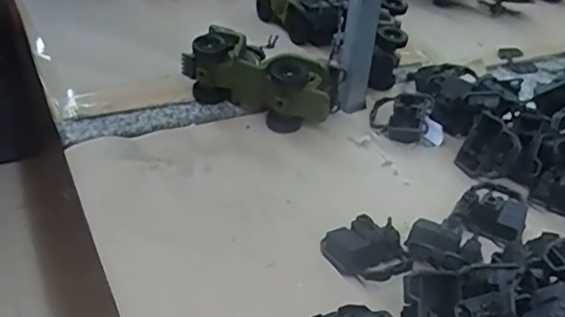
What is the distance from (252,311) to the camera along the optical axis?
472 millimetres

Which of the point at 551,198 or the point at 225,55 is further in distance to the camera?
the point at 225,55

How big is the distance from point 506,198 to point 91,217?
42.1 cm

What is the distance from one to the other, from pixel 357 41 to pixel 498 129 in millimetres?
206

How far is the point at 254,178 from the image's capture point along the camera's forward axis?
2.042ft

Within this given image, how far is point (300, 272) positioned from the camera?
51.4 cm

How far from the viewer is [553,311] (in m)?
0.405

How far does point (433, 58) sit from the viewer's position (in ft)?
3.023

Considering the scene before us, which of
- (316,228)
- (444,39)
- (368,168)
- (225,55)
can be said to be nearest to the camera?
(316,228)

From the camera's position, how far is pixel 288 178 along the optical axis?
635 mm

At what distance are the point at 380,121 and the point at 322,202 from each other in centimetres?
17.7

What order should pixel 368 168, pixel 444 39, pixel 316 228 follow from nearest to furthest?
pixel 316 228, pixel 368 168, pixel 444 39

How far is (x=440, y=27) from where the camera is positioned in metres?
1.037

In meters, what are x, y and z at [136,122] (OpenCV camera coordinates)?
(-0.181, -0.045, 0.710)

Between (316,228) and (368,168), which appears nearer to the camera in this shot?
(316,228)

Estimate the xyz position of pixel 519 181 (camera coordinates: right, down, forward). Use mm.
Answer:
(265, 26, 641)

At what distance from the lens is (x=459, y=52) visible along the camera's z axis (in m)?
0.958

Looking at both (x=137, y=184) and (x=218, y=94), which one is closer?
(x=137, y=184)

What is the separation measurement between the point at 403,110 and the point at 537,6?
58.9cm

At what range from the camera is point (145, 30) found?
1.070 m

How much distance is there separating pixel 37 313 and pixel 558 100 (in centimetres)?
142.9

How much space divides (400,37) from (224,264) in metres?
0.450

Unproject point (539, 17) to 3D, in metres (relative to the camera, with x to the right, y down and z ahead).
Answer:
(0.497, -0.273, 1.104)
